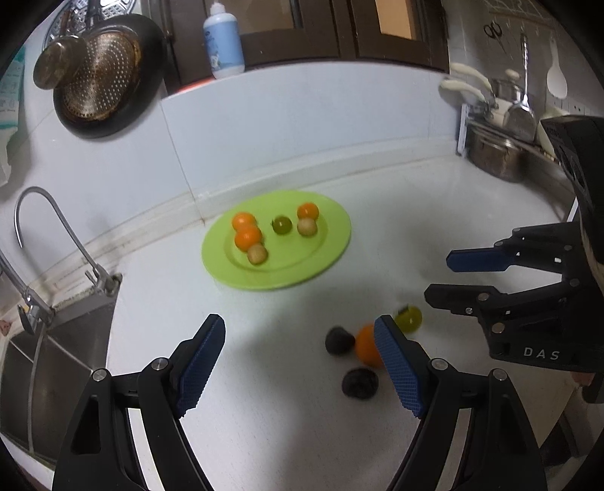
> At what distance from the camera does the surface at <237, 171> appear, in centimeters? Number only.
39.7
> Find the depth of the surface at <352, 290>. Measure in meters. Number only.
0.255
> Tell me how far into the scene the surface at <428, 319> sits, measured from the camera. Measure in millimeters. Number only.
209
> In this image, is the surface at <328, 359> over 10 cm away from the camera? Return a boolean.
true
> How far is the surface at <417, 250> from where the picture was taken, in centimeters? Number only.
28.3
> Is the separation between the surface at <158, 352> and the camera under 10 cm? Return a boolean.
false
